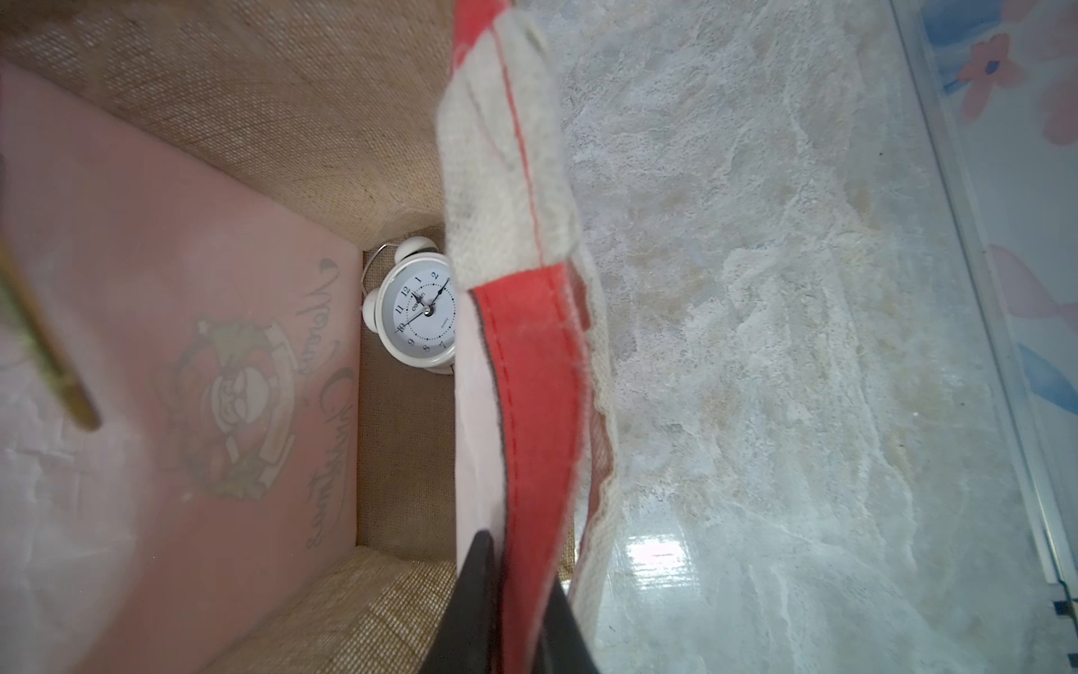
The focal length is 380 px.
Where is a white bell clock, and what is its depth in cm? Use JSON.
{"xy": [410, 312], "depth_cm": 28.0}
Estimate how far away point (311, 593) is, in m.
0.250
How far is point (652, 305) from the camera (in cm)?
29.6
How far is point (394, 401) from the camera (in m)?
0.312
